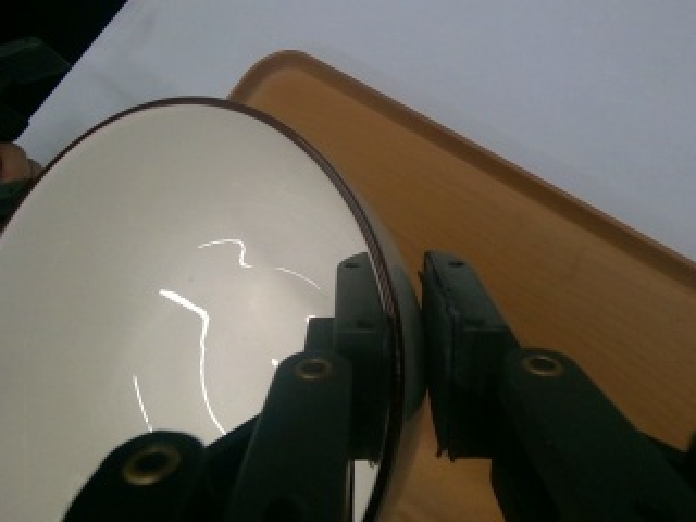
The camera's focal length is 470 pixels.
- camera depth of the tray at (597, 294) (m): 0.224
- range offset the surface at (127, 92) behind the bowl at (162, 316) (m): 0.245
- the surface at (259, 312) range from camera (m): 0.137
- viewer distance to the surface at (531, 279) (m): 0.237
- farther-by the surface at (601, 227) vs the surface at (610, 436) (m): 0.173
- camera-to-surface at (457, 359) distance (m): 0.072
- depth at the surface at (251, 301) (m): 0.136
